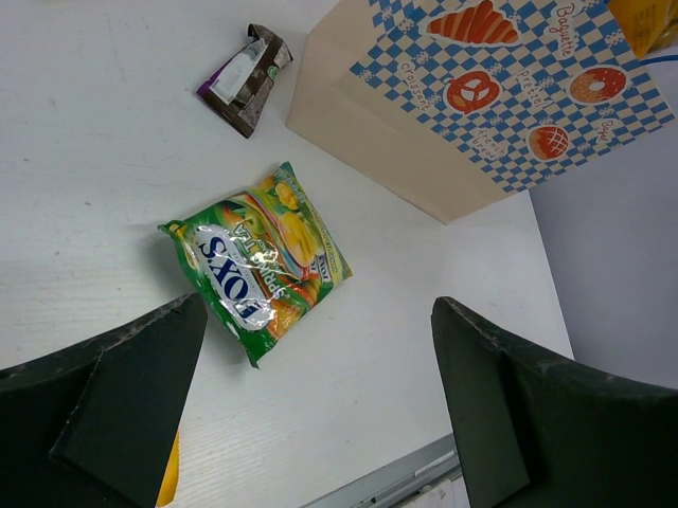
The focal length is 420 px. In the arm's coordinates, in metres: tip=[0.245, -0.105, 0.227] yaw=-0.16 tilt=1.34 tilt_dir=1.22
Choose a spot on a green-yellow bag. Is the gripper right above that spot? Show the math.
Green-yellow bag: at (260, 259)
Where the gripper would land: (140, 365)
Error right in the picture: about 0.072 m
Error up in the picture: about 0.092 m
Picture right, in the arm's axes = (cos(yaw), sin(yaw)) = (cos(-0.16), sin(-0.16)) = (0.987, -0.159)
Picture up, in the arm's axes = (-sin(yaw), cos(yaw)) = (0.159, 0.987)
Move = error right * picture right + error up * picture up = 0.072 * (0.987, -0.159) + 0.092 * (0.159, 0.987) = (0.086, 0.079) m
Goal = tip + move = (0.245, -0.105) + (0.086, 0.079) = (0.331, -0.026) m
Distance to move = sqrt(0.086^2 + 0.079^2) = 0.117 m
Lined up (within 0.02 m)? 0.117 >= 0.02, so no
